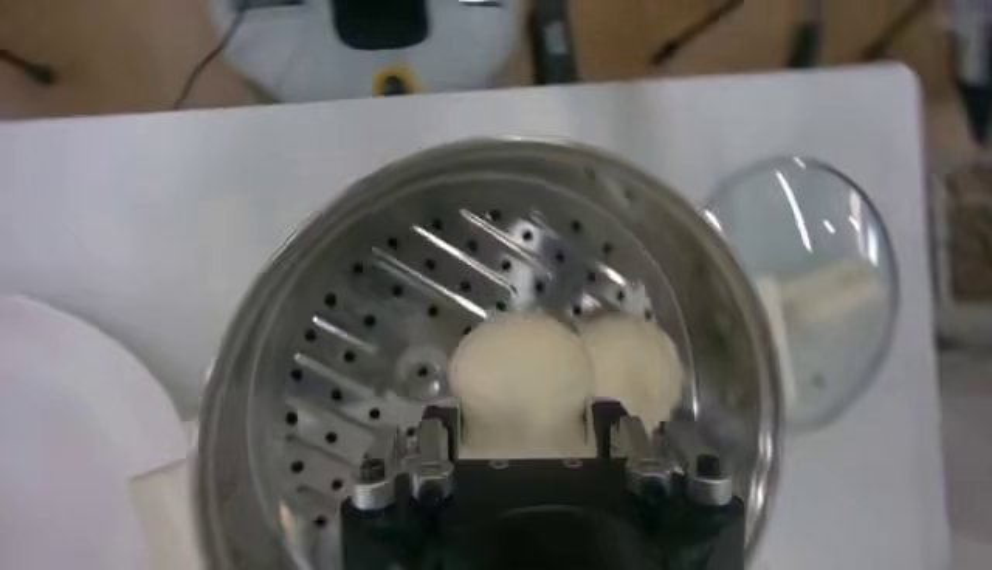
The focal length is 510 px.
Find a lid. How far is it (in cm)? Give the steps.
Pixel: (797, 220)
Endpoints: (770, 160), (861, 391)
Size in pixels = √((861 - 770)² + (391 - 160)²) = 248 px
Physical size ≈ 27.5 cm
Depth = focal length · physical size / size in pixels = 510 · 27.5 / 248 = 56.6 cm
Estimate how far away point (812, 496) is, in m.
0.562
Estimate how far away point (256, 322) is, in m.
0.244
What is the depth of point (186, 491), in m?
0.226
